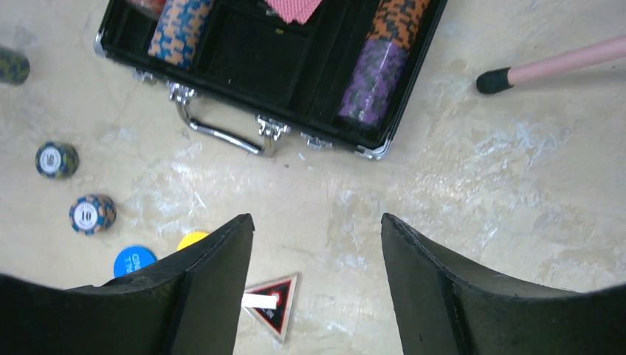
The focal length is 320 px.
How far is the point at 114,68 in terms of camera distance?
0.34 m

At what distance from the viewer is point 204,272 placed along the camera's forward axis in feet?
0.28

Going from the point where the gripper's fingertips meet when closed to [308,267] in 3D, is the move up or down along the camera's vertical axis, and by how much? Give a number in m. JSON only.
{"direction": "down", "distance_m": 0.056}

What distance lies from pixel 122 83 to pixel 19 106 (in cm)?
13.4

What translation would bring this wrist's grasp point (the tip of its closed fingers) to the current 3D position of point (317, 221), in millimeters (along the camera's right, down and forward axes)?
(1, 12, 160)

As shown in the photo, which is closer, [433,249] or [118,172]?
[433,249]

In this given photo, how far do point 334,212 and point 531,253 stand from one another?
0.18 m

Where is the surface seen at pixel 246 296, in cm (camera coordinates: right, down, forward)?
(-7.2, 11.4, 31.7)

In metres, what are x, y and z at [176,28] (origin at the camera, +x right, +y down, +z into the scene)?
(-0.127, -0.137, 0.284)

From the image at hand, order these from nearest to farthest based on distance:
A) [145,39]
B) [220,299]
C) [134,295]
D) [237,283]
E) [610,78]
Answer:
[134,295], [220,299], [237,283], [610,78], [145,39]

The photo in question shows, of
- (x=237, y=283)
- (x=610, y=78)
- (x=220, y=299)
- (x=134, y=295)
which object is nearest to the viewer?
(x=134, y=295)

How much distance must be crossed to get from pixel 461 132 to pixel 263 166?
18.9cm

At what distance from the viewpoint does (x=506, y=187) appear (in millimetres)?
283

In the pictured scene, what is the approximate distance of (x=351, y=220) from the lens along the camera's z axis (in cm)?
30.3

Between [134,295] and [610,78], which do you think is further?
[610,78]

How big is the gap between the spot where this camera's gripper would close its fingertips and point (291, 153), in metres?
0.17

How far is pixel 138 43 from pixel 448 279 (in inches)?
14.50

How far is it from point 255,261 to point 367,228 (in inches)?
4.53

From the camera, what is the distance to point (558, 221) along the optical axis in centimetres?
27.6

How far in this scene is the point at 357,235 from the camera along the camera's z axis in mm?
302

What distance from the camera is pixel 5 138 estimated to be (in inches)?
14.35

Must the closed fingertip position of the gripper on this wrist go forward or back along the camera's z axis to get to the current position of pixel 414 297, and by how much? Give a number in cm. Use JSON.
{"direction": "back", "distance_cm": 4.8}

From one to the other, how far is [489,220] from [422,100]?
0.12 m

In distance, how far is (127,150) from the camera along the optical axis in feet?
1.12

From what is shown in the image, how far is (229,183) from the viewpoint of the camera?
322 millimetres

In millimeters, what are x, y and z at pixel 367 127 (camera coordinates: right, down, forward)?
(39, -44, 263)

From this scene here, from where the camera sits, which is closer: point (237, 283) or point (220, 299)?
point (220, 299)
